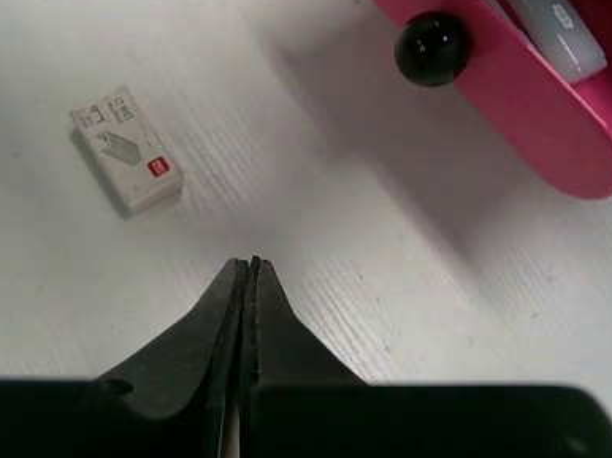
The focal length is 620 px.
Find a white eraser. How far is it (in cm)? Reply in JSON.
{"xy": [133, 157], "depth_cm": 29.0}
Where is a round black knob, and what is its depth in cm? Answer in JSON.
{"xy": [432, 46], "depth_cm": 24.1}
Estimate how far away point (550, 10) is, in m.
0.268
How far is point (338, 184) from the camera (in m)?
0.318
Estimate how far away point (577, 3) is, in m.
0.279
